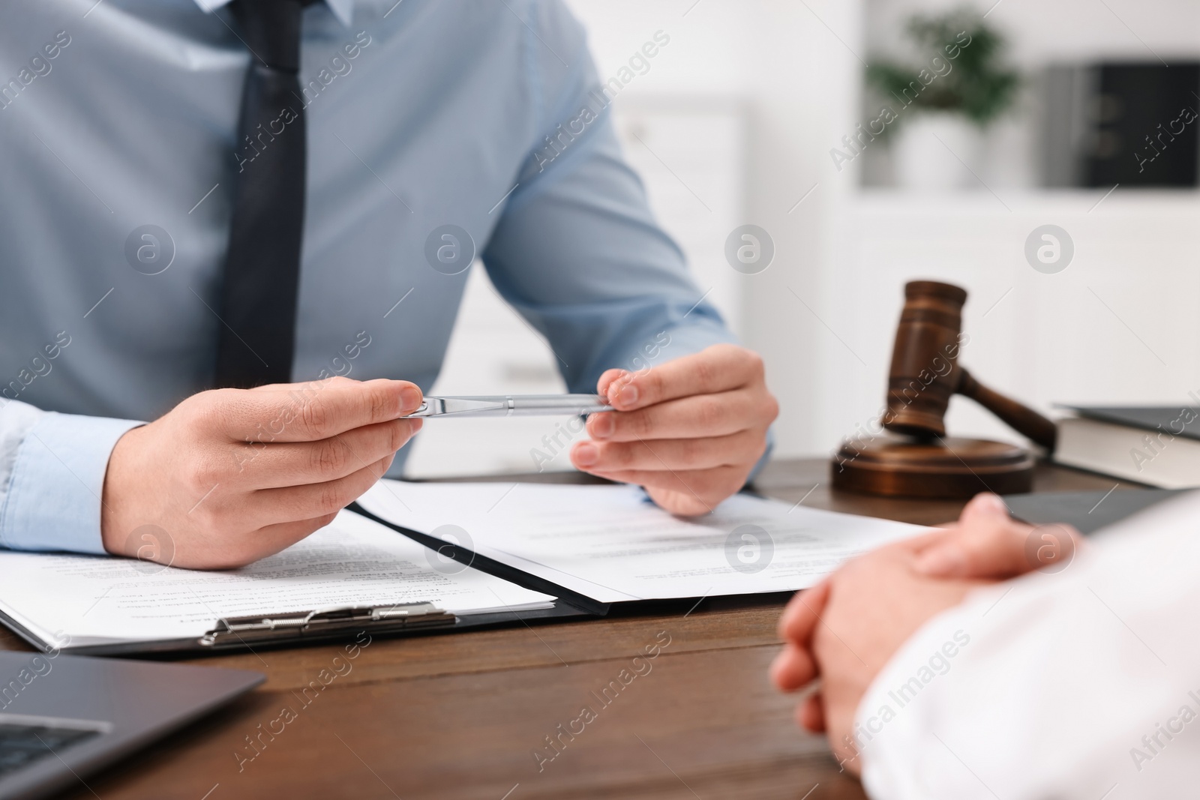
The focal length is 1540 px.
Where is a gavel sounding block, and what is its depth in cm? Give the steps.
Pixel: (933, 468)
Endpoints: (829, 465), (1031, 468)
Span in pixels = √((1031 - 829)² + (468 - 465)²) = 202 px
Real span ≈ 11.5 cm
Distance from the camera = focal length · real span / span in pixels = 1540 · 11.5 / 202 = 87.7 cm
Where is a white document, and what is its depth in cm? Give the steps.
Pixel: (633, 537)
Endpoints: (359, 499), (916, 533)
Span in pixels = √((916 - 359)² + (533 - 499)²) = 558 px
Real span ≈ 26.6 cm
Distance from the camera = focal length · real span / span in pixels = 1540 · 26.6 / 558 = 73.4 cm
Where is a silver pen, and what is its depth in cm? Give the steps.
Pixel: (514, 404)
Endpoints: (411, 414), (607, 404)
Span in pixels = √((607 - 411)² + (414 - 404)²) = 196 px
Real span ≈ 8.7 cm
Distance from the camera = focal length · real span / span in pixels = 1540 · 8.7 / 196 = 68.4 cm
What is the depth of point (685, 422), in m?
0.77
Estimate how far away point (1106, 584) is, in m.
0.44
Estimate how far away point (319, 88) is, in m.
0.92
